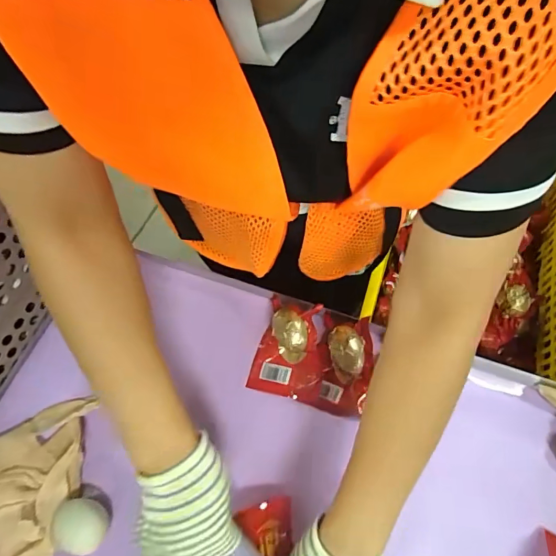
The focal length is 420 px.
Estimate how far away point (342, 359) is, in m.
0.479
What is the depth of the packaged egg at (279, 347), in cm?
51.3
